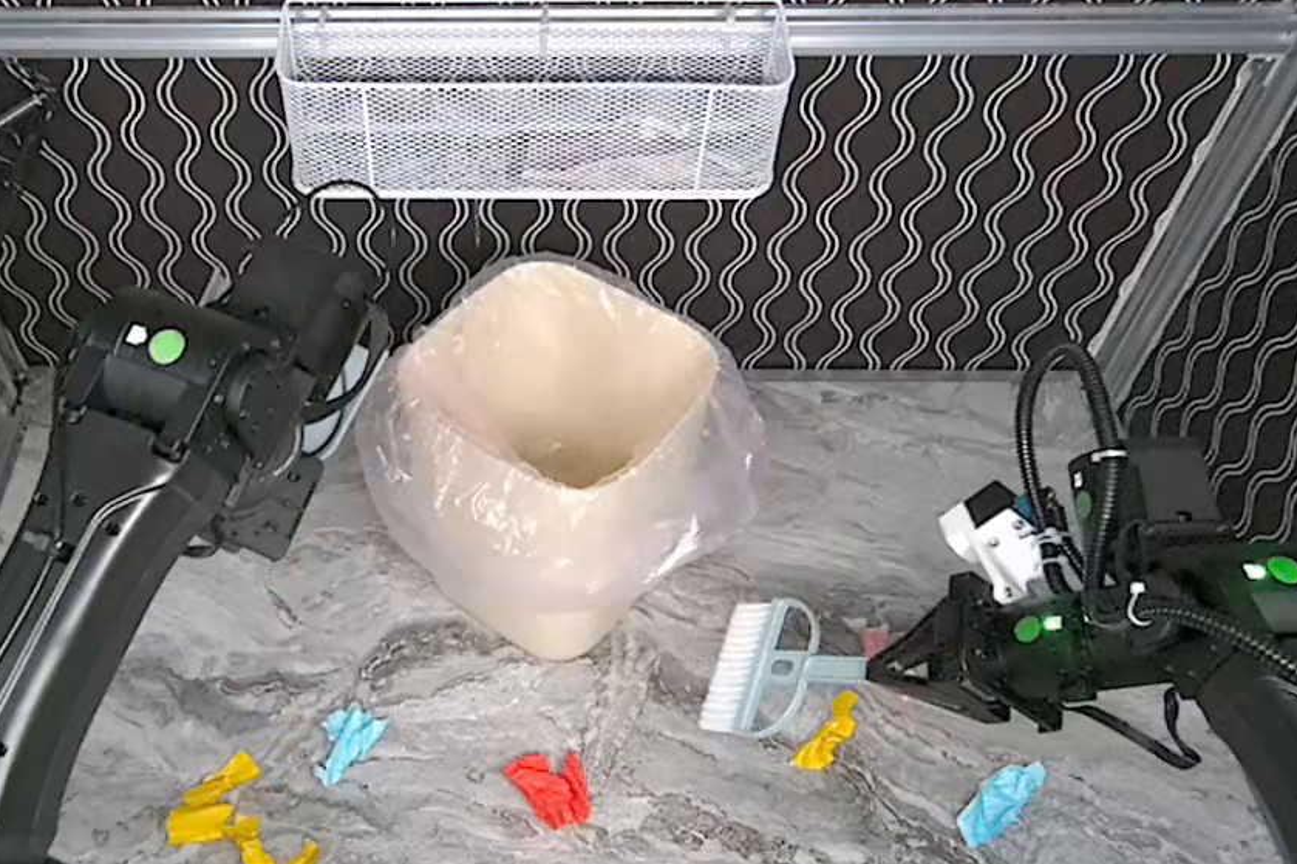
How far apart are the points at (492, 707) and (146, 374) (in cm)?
57.7
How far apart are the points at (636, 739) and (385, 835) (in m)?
0.221
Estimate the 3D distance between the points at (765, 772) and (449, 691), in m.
0.274
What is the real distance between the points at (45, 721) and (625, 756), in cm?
59.7
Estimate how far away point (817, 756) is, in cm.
95.0
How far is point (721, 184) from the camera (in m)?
0.931
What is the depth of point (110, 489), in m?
0.464
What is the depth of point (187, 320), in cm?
48.5
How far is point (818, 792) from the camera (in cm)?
93.8
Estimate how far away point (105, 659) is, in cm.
47.3
